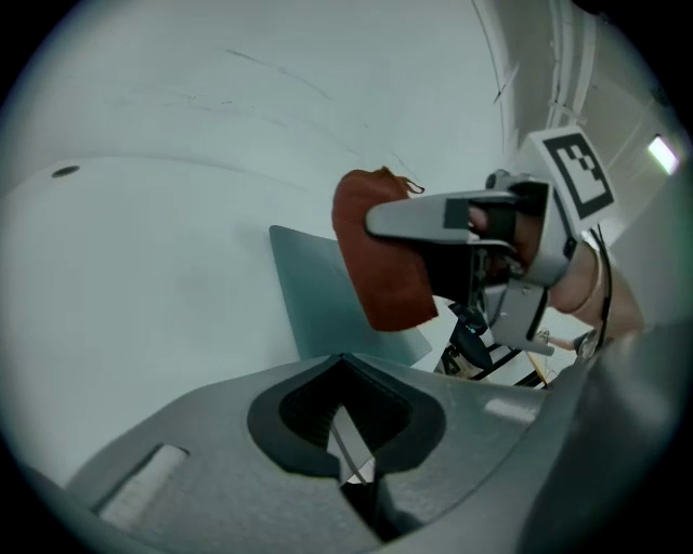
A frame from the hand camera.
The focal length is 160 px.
Operator: Give an estimate of the distance between the point at (279,137) and the point at (380,259). Measure in millimetres. No need to be exact.
Robot: 506 mm.
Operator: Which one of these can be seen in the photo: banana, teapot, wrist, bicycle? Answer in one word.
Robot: Wrist
Operator: How far is the point at (380,259) from me, looking through this camera? Measure in millimetres. No need to be exact.
Robot: 126 mm.
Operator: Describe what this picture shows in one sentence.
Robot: A wide-angle camera view over a grey gripper shows a white surface with a grey-green flat panel on it, while another hand-held gripper with a black-and-white marker holds up a reddish-brown pouch-like item.
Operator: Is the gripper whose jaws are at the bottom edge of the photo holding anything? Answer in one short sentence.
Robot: No, nothing can be seen held in its jaws.
Operator: Tell me the distance from the camera to the point at (204,279). Measure in millimetres. No need to be exact.
Robot: 124 mm.
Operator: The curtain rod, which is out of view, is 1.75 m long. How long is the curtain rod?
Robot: 1.75 m long
